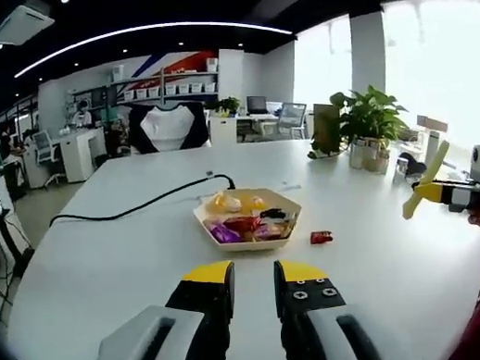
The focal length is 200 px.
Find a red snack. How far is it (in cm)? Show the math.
Location: (243, 224)
Edges: (224, 225), (258, 225)
Span in pixels = 258 - 224 = 34 px
Physical span ≈ 5.9 cm
Distance = focal length × physical span / span in pixels = 200 × 5.9 / 34 = 34.7 cm
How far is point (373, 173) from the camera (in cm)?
60.1
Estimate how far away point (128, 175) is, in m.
0.60
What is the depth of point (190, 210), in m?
0.42
